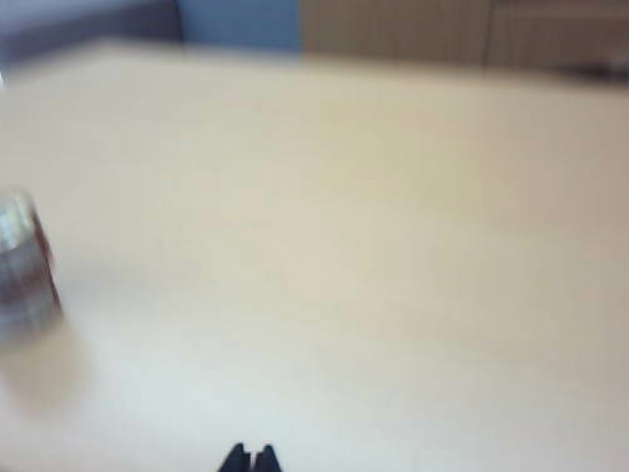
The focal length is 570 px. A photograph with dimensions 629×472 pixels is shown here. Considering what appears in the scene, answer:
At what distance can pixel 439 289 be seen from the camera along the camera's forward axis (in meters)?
0.43

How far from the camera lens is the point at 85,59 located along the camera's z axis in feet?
3.77

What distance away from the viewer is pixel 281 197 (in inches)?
22.70

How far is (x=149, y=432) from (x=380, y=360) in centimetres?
14.4

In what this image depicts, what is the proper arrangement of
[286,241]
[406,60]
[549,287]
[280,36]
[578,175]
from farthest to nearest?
1. [280,36]
2. [406,60]
3. [578,175]
4. [286,241]
5. [549,287]

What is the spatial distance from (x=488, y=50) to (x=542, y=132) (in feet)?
2.60

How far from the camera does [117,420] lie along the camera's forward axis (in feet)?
1.03

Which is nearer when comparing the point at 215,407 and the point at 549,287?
the point at 215,407

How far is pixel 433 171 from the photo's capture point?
2.069ft

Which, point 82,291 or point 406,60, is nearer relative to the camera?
point 82,291

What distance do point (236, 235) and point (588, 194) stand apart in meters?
0.35

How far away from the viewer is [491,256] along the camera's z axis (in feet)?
1.55

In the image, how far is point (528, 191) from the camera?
58.1cm

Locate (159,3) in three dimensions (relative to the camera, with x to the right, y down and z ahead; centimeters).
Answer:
(-56.1, -83.9, 206.9)

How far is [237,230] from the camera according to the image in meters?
0.52

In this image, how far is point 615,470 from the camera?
28.3 centimetres

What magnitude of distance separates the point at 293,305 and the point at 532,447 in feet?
0.60

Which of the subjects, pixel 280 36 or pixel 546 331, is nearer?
pixel 546 331

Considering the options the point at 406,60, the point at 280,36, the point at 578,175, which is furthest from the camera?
the point at 280,36

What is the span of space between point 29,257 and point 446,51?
1.31 m

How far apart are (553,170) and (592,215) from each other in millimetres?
108

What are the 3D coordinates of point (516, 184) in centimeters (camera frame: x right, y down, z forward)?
(21.0, -5.4, 59.7)

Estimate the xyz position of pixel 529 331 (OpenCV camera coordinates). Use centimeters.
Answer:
(14.4, 6.4, 38.3)
